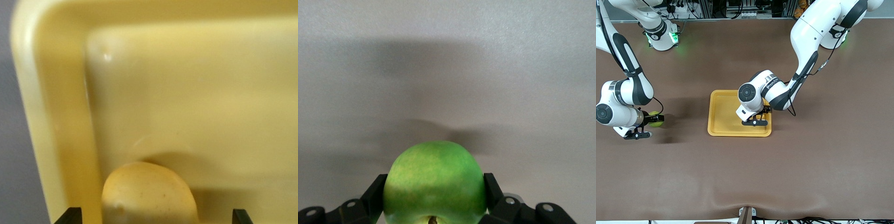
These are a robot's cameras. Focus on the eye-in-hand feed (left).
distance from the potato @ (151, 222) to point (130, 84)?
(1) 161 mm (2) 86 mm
(2) 86 mm
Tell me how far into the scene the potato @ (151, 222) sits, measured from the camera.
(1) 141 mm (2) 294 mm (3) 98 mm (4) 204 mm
(1) 141 mm
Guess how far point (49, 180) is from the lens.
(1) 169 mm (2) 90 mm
(1) 169 mm
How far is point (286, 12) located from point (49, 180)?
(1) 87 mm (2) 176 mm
(2) 176 mm
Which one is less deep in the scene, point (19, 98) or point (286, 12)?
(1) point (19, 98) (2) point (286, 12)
(2) point (286, 12)
